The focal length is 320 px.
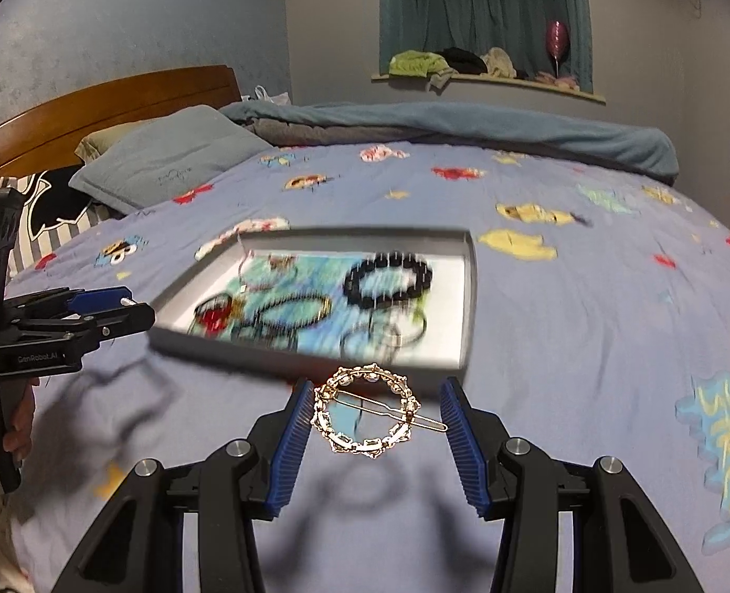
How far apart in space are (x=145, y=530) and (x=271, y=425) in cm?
5.0

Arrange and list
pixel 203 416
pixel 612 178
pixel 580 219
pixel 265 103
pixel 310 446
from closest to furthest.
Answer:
pixel 310 446 < pixel 203 416 < pixel 580 219 < pixel 612 178 < pixel 265 103

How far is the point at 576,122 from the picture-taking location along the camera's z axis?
816 millimetres

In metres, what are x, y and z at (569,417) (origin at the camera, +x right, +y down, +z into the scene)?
(0.126, 0.074, 0.160)

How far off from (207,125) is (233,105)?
0.34 m

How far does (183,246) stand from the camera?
1.524 ft

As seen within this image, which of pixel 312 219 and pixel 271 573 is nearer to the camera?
pixel 271 573

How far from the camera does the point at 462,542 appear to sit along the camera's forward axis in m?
0.11

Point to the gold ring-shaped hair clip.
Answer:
[369,416]

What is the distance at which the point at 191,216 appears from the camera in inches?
22.94

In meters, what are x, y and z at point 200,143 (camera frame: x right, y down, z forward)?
(-0.578, -0.540, 0.933)

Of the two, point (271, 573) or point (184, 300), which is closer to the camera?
point (271, 573)

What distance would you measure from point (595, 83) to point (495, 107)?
53.11 inches

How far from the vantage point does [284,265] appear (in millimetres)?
369

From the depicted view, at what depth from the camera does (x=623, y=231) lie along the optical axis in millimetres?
378

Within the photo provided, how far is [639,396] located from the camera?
0.15m

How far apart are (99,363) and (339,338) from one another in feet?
0.86

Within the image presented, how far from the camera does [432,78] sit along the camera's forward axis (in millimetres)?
1770
